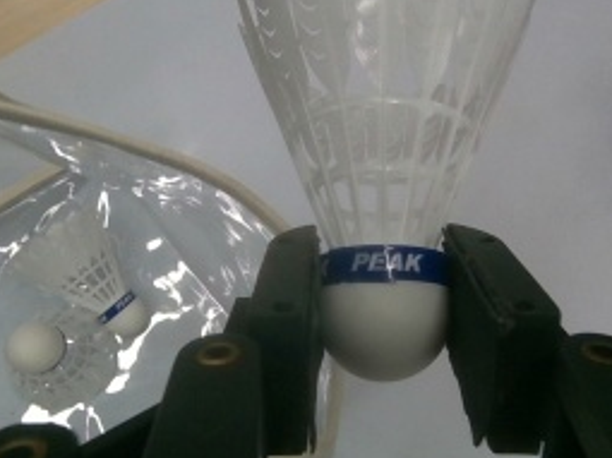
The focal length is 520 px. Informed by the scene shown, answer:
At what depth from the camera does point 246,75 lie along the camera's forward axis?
0.404 metres

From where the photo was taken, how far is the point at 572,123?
450 mm

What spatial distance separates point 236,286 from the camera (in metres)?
0.360

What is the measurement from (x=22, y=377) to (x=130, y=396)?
0.064 metres

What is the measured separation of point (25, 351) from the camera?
256 millimetres

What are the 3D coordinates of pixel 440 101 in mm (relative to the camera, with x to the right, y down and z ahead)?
(21, -20, 81)

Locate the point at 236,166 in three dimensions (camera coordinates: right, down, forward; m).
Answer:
(-0.050, -0.045, 0.383)

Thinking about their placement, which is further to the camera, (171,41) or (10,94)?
(171,41)

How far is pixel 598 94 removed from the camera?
1.519 feet

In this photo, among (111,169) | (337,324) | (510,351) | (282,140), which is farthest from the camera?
(282,140)

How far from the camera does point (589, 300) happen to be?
407 millimetres

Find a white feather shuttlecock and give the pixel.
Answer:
(387,166)

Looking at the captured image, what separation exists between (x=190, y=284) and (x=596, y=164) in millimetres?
356

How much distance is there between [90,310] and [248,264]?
104mm

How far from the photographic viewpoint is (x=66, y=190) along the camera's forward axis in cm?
35.5

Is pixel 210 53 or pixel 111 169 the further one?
pixel 210 53

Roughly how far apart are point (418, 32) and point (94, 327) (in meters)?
0.294

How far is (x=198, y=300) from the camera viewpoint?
1.157 feet
